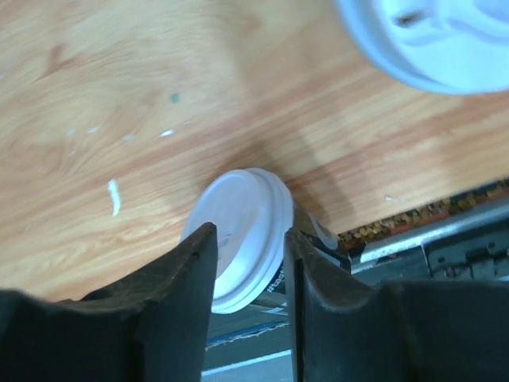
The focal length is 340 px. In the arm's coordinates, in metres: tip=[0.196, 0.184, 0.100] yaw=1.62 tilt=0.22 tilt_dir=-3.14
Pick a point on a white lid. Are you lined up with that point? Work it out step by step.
White lid: pixel (244, 203)
Going straight down, the gripper lands at: (253, 133)
Offset right in the picture ≈ -0.005 m
Offset up in the picture ≈ -0.016 m
Picture right, in the arm's axes = (cos(yaw), sin(yaw)) = (cos(1.62), sin(1.62)) = (-0.049, 0.999)
Picture up, in the arm's axes = (-sin(yaw), cos(yaw)) = (-0.999, -0.049)
Move = offset right × picture right + offset up × picture up = -0.005 × (-0.049, 0.999) + (-0.016) × (-0.999, -0.049) = (0.016, -0.004) m
Target = tip + move = (0.196, 0.184) + (0.016, -0.004) = (0.212, 0.180) m
Distance to move = √(0.016² + (-0.004)²) = 0.016 m
Lined up (within 0.02 m)? 0.016 < 0.02, so yes
